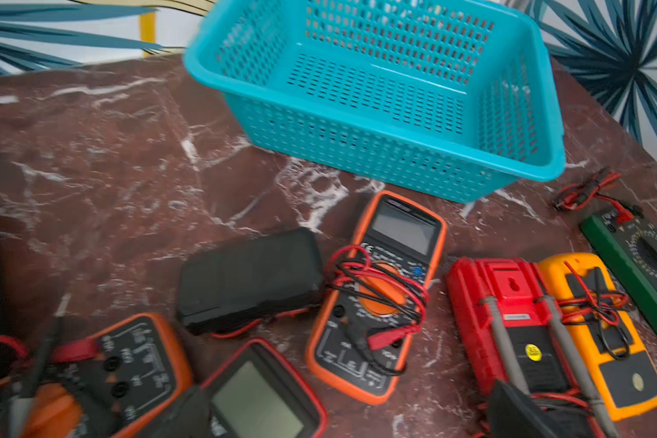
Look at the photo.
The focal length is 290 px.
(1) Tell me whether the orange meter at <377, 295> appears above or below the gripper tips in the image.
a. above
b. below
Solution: a
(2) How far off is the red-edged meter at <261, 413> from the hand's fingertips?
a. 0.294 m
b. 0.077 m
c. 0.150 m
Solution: c
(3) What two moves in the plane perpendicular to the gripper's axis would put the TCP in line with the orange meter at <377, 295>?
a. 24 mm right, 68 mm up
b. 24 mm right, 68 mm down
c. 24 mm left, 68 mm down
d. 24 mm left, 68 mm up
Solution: b
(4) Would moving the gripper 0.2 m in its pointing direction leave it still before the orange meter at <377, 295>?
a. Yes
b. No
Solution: b
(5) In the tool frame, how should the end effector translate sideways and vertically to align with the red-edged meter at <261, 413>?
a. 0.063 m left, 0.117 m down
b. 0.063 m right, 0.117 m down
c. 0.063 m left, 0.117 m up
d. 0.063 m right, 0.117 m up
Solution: a
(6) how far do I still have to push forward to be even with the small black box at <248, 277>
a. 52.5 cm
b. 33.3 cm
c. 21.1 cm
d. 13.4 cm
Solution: d
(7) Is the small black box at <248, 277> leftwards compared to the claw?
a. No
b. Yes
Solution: b
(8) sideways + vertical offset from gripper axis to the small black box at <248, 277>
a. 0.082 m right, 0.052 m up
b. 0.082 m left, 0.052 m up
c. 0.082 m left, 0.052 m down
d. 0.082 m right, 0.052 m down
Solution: c
